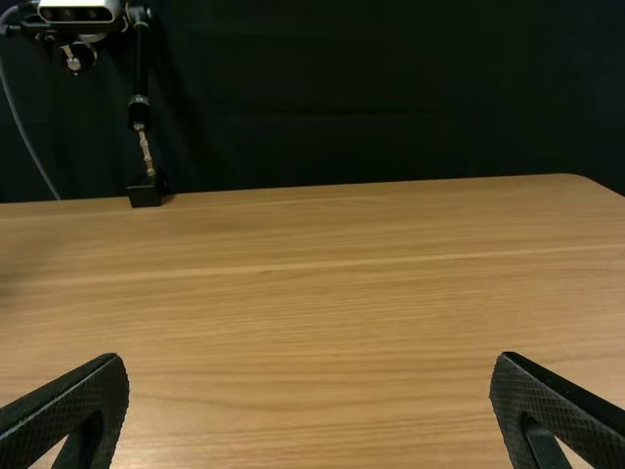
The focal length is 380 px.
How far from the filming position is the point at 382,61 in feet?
2.109

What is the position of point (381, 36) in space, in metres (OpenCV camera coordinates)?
(0.125, -0.332, 0.626)

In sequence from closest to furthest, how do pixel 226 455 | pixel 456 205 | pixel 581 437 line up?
pixel 581 437, pixel 226 455, pixel 456 205

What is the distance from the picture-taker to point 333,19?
61.4cm

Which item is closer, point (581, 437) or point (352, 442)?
point (581, 437)

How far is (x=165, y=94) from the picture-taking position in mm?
669

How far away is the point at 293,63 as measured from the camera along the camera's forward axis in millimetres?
644

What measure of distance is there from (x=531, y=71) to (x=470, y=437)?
64.8 centimetres

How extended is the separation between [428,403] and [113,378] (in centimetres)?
23.8

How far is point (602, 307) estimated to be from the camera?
13.69 inches

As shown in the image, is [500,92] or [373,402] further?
[500,92]

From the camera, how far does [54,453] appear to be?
0.244 m

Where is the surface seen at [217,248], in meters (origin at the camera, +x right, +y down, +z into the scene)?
(-0.109, 0.015, 0.466)

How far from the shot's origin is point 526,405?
0.259 feet

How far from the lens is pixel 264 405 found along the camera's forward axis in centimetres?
27.1

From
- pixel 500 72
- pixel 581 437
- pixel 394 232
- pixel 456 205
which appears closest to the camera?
pixel 581 437

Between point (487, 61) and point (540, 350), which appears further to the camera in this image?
point (487, 61)

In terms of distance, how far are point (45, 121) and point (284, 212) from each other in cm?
48.0

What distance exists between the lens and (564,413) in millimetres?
67

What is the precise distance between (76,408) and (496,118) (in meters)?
0.769

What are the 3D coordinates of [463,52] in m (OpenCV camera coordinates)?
(0.266, -0.312, 0.636)

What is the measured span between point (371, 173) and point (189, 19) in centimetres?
41.2

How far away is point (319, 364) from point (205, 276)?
6.93 inches
